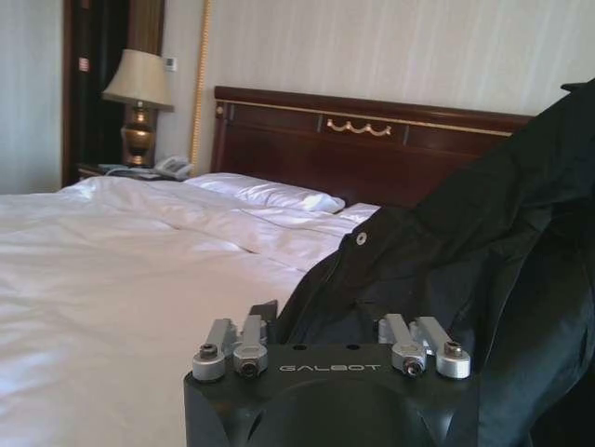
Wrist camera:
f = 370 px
- pixel [152, 190] camera range (meters): 1.4
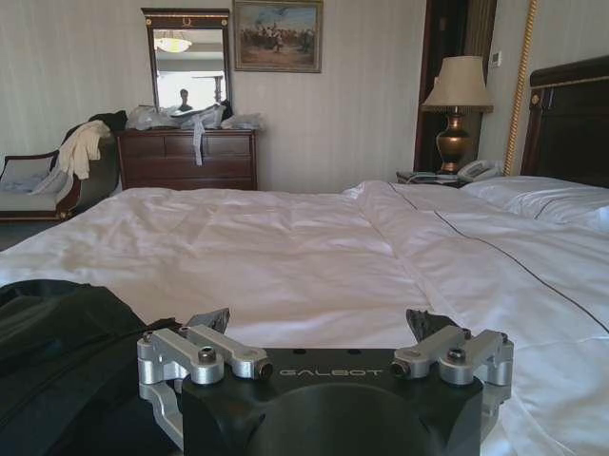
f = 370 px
- the jacket at [56, 333] camera range (meters): 0.3
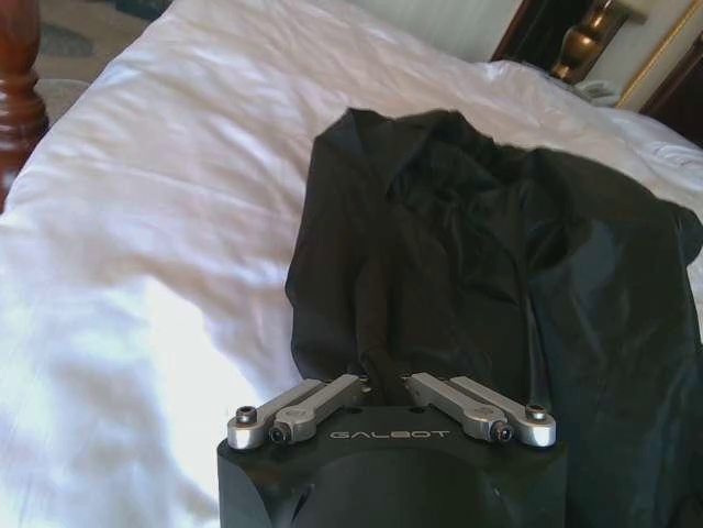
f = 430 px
- pixel [225, 342] camera range (meters): 0.3
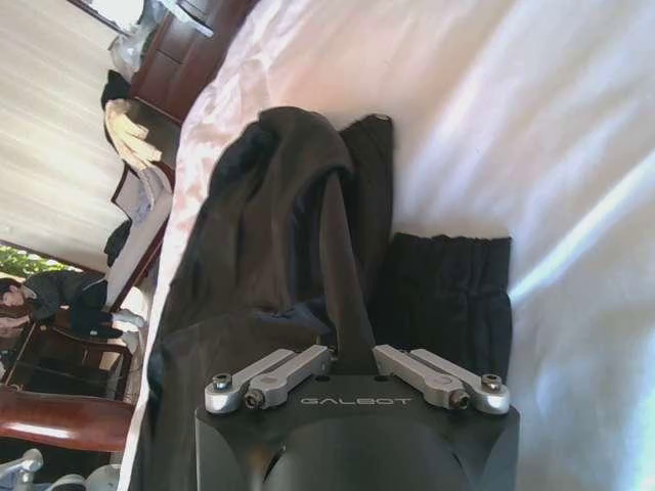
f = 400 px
- pixel [95, 240] camera range (meters): 4.1
